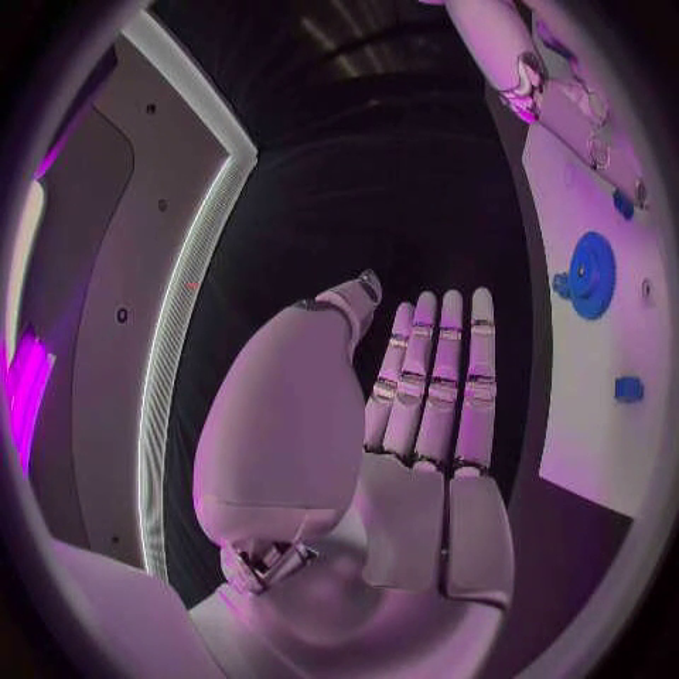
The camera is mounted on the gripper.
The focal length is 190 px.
Where along the depth axis is point (335, 164), counting from the camera (cm)? Roughly is fine.
Answer: It's roughly 93 cm from the lens.
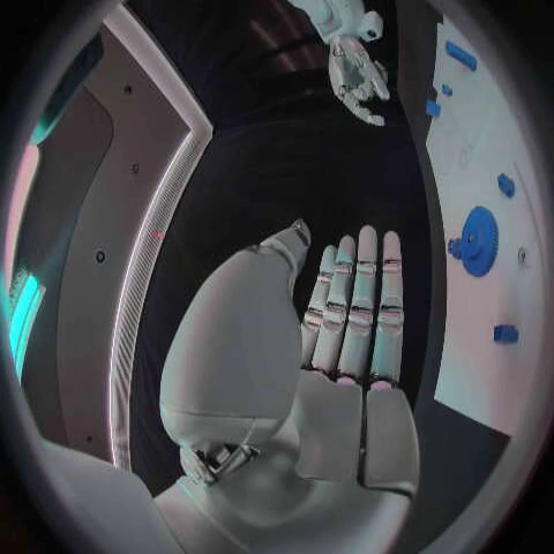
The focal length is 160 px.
Where along the depth axis is point (151, 200), counting from the camera (cm)? Roughly is fine.
Answer: It's roughly 109 cm from the lens.
